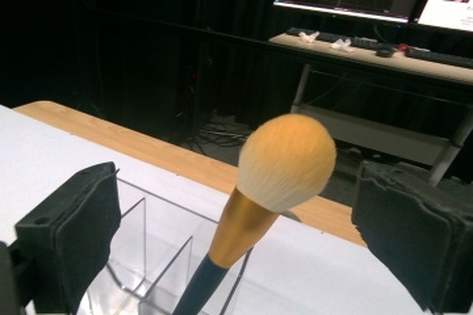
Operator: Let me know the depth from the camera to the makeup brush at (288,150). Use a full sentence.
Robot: The makeup brush at (288,150) is at a depth of 14.1 cm.
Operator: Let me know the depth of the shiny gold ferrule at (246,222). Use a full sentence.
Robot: The shiny gold ferrule at (246,222) is at a depth of 15.7 cm.
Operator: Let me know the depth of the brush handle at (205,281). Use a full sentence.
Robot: The brush handle at (205,281) is at a depth of 17.1 cm.
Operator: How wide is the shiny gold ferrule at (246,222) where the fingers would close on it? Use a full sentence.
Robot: The shiny gold ferrule at (246,222) is approximately 2.3 cm in width.
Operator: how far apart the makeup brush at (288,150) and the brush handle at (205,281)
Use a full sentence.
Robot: From the makeup brush at (288,150) to the brush handle at (205,281) it is 9.3 cm.
